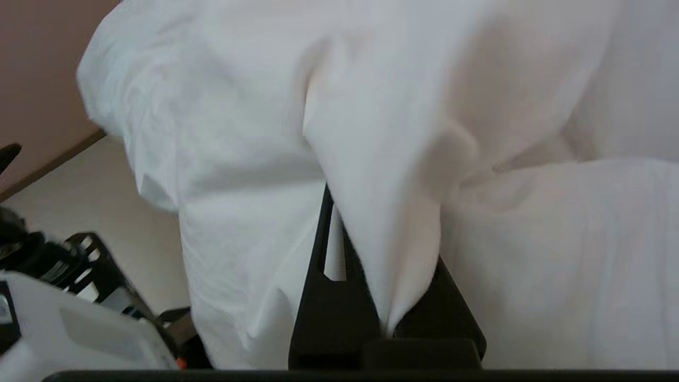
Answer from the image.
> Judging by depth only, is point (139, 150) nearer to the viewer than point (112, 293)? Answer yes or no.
Yes.
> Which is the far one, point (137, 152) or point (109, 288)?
Point (109, 288).
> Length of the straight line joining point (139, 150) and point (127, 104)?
My estimate is 23.2 cm.
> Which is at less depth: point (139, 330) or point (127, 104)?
Point (139, 330), by the look of it.
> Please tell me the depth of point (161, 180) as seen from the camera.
I'd say 46.9 cm.
